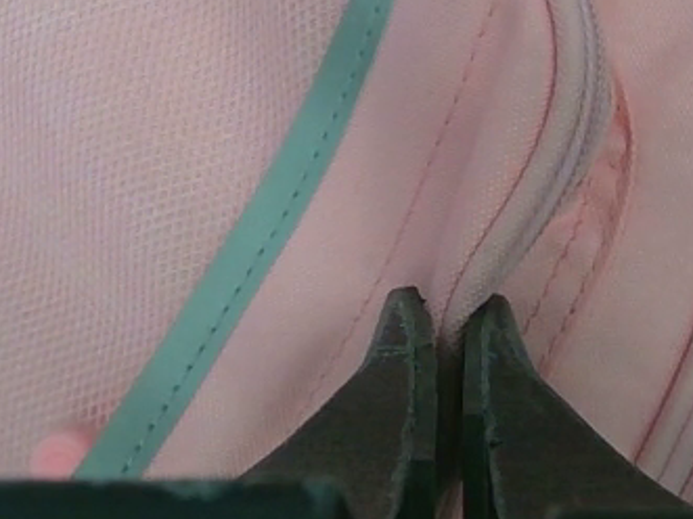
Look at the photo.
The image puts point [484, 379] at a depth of 10.5 cm.
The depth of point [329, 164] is 17.0 cm.
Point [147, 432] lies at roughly 17.6 cm from the camera.
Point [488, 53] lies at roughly 15.8 cm from the camera.
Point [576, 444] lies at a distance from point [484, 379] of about 2.1 cm.
